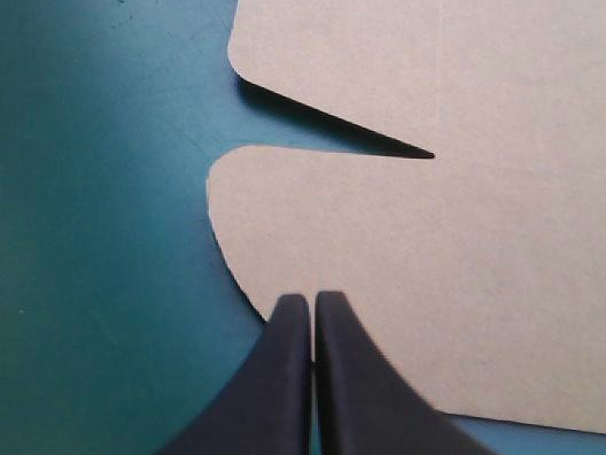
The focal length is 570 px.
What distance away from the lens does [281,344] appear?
0.095 meters

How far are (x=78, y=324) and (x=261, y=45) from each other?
0.488ft

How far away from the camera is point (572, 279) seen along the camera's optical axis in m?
0.225

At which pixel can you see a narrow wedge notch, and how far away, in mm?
[347,129], 252 mm

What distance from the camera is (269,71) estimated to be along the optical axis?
0.867ft

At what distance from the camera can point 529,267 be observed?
8.95 inches

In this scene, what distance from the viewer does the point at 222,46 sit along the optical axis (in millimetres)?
271

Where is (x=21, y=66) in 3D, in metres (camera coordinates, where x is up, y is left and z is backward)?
(0.077, 0.134, -0.269)

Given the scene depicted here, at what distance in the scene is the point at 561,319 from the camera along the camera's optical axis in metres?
0.220

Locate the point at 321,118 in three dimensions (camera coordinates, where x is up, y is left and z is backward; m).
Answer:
(0.049, -0.009, -0.254)

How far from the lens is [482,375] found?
0.214 meters

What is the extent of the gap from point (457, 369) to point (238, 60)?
0.167 meters

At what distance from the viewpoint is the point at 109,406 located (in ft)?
0.705

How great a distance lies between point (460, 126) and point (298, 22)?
0.311 ft

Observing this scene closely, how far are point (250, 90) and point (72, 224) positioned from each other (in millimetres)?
98
